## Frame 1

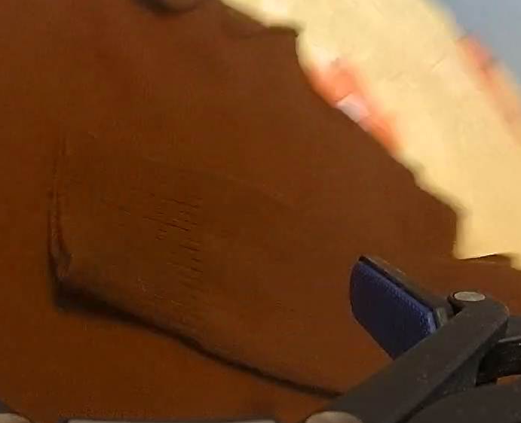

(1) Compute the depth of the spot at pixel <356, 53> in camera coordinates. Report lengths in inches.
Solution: I'd estimate 16.6 in.
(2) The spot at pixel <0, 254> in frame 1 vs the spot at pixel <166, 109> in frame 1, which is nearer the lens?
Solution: Should be the spot at pixel <0, 254> in frame 1.
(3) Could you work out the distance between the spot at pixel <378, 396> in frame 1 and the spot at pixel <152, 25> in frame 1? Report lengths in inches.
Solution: About 8.8 in.
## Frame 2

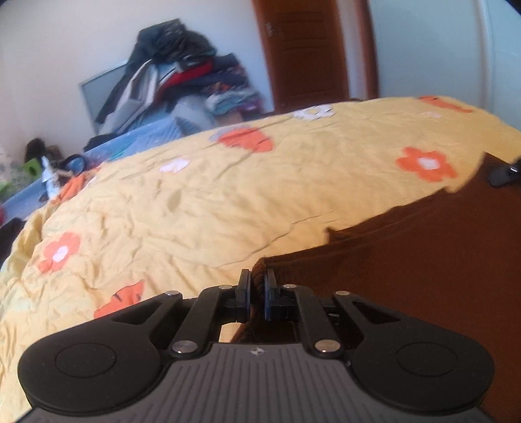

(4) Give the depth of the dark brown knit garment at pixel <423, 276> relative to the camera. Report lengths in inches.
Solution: Roughly 5.9 in from the viewpoint.
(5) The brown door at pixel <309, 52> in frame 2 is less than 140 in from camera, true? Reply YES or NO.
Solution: YES
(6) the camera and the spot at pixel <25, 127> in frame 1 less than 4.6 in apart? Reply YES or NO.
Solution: NO
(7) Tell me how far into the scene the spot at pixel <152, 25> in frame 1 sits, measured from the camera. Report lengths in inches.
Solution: I'd say 10.0 in.
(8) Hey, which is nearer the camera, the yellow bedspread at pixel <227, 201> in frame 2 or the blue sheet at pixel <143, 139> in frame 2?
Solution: The yellow bedspread is closest.
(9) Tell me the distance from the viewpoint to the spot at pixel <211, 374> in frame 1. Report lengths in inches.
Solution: Around 7.5 in.
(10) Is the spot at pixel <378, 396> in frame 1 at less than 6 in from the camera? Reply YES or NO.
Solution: YES
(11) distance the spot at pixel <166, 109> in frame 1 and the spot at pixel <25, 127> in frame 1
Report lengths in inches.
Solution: About 2.8 in, straight-line.
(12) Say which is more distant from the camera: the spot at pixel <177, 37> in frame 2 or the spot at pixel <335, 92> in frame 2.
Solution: The spot at pixel <335, 92> in frame 2, I'd say.
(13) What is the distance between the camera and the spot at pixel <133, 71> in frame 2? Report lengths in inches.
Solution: The camera is 54.9 in from the spot at pixel <133, 71> in frame 2.
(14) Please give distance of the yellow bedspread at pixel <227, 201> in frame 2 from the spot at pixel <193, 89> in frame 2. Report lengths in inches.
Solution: About 65.4 in apart.
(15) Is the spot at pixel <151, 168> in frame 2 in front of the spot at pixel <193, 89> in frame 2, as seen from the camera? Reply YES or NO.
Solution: YES
